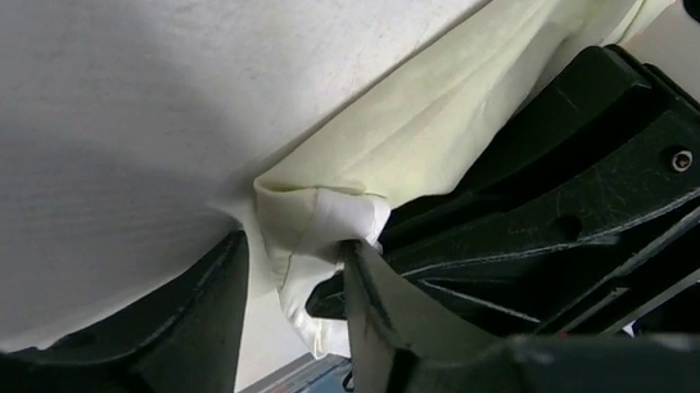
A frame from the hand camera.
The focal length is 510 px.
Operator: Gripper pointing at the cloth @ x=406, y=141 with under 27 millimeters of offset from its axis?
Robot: No
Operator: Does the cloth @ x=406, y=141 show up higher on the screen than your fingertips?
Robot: Yes.
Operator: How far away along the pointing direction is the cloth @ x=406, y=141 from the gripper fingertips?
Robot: The along-axis distance from the fingertips to the cloth @ x=406, y=141 works out to 2.1 centimeters.
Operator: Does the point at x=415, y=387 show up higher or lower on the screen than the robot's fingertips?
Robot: The point at x=415, y=387 is lower in the picture.
